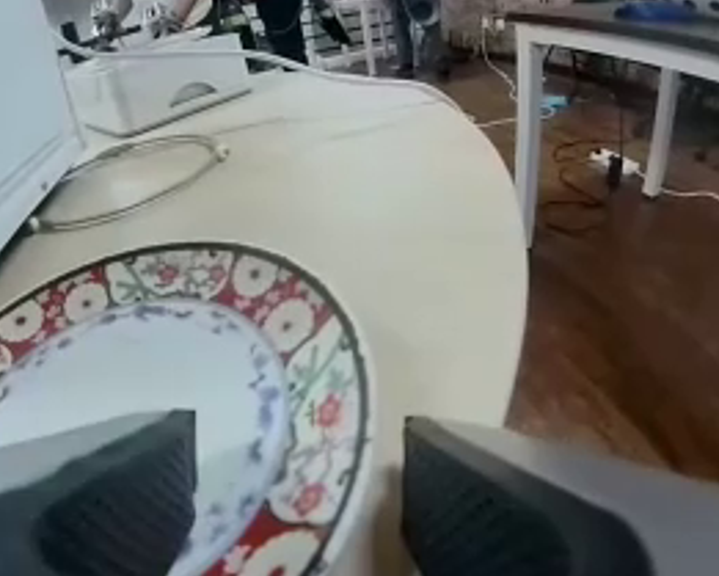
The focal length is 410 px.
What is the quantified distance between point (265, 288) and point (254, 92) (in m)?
0.45

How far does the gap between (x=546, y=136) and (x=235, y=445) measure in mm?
2273

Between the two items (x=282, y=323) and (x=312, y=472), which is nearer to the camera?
(x=312, y=472)

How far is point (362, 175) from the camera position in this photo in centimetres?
25.9

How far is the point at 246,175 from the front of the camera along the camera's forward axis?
0.924 ft

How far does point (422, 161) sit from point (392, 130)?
0.218ft

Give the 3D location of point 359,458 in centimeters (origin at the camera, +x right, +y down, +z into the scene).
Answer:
(0.1, 4.1, 9.9)

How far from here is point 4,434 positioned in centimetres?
12.5

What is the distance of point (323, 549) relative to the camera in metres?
0.09

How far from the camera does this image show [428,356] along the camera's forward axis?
14.1 cm

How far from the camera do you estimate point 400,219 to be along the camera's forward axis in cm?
21.3

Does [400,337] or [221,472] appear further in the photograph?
[400,337]

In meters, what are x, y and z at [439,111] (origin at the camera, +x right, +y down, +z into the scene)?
(0.073, -0.151, 0.344)

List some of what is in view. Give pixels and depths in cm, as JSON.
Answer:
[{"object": "plate", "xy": [133, 378], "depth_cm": 14.0}]

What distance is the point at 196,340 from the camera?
15.2cm

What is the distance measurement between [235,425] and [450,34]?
4741 millimetres

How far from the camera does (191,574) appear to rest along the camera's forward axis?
3.19 inches

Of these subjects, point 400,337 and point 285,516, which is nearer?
point 285,516
